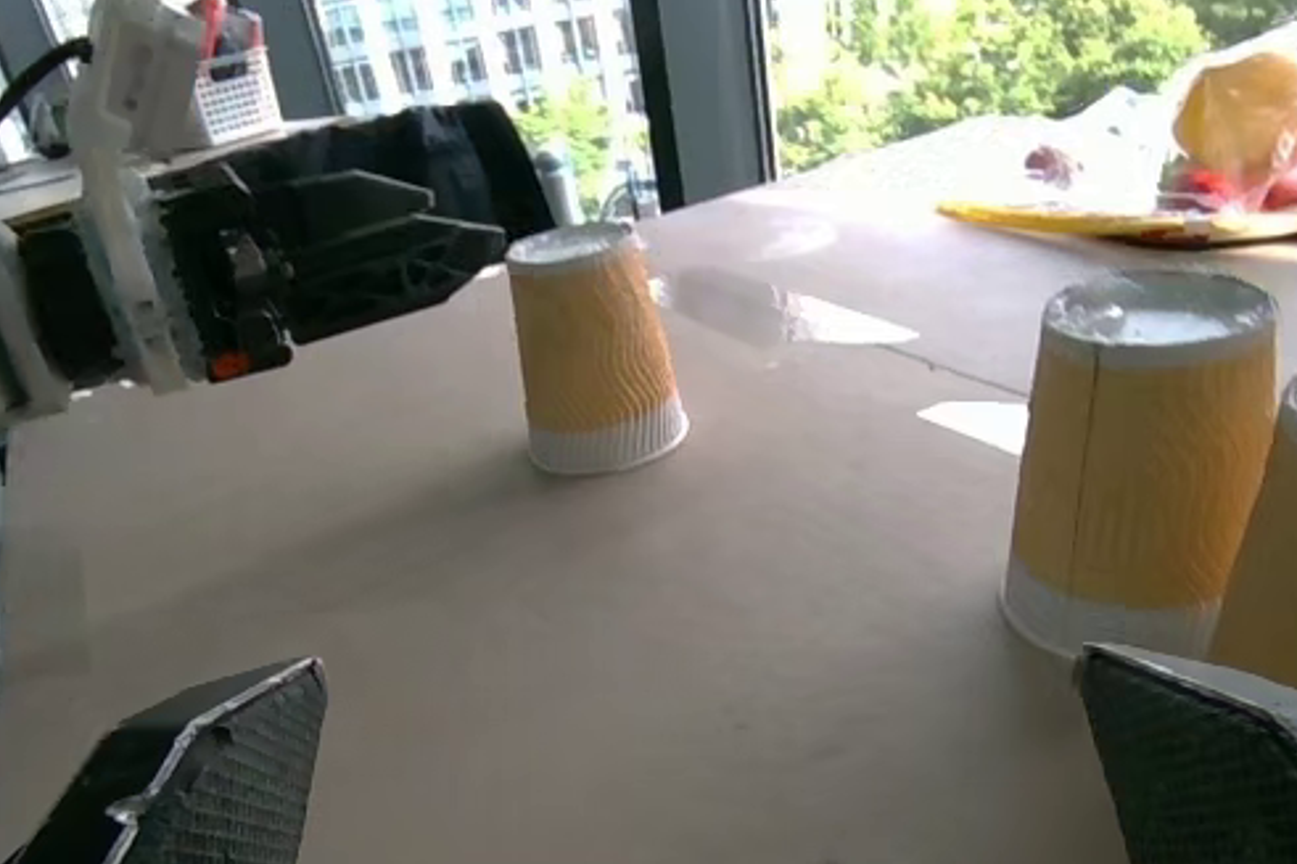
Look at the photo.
width (the cup at <603, 410>) - 57 mm
the cup at <603, 410> overall length - 95 mm
